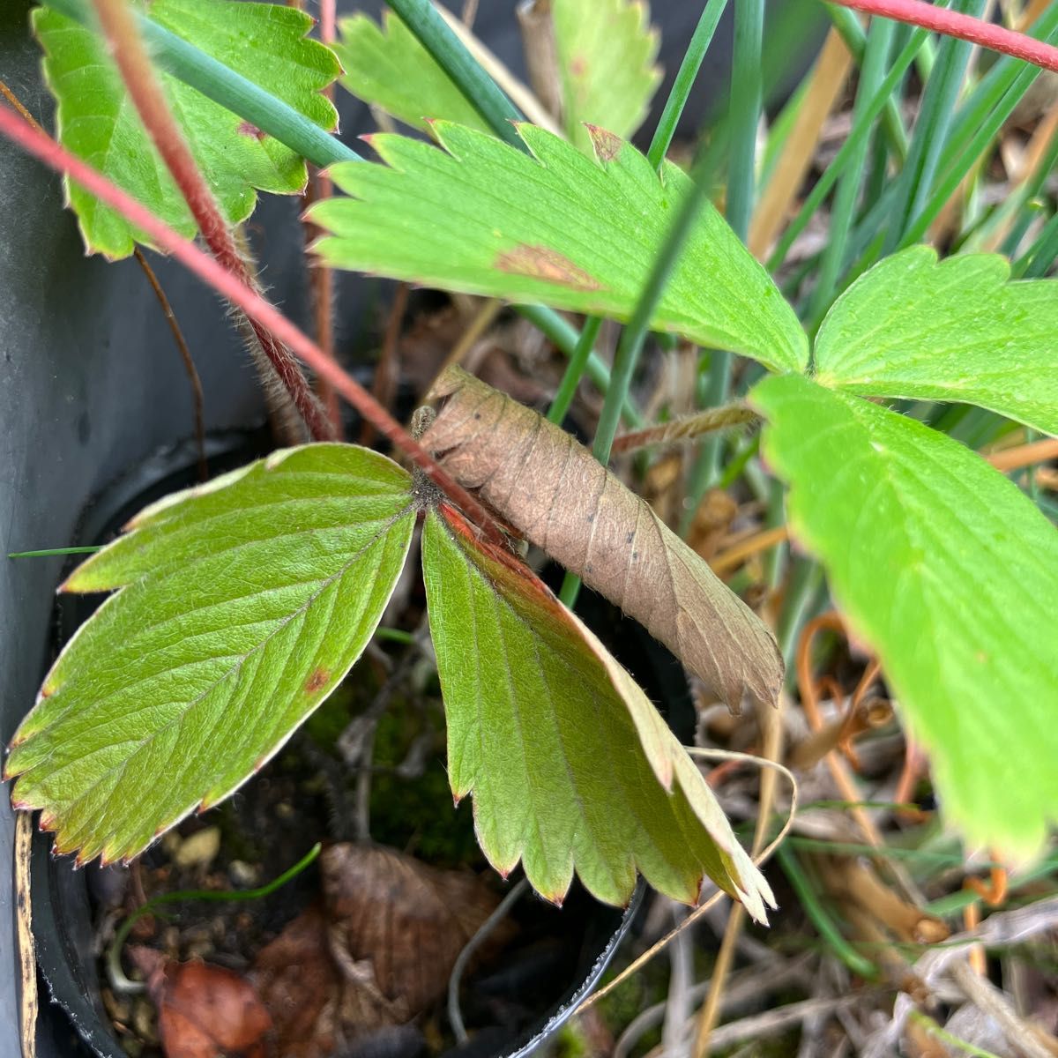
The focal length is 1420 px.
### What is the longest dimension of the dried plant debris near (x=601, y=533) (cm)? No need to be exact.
4 cm

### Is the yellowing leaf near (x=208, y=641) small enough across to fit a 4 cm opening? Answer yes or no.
yes

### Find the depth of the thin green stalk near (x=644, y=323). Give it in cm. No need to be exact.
11 cm

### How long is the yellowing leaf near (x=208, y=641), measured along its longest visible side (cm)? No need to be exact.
5 cm

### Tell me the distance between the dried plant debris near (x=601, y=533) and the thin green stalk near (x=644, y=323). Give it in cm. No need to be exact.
3 cm

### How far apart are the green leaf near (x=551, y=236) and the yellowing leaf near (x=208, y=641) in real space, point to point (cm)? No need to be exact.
5 cm

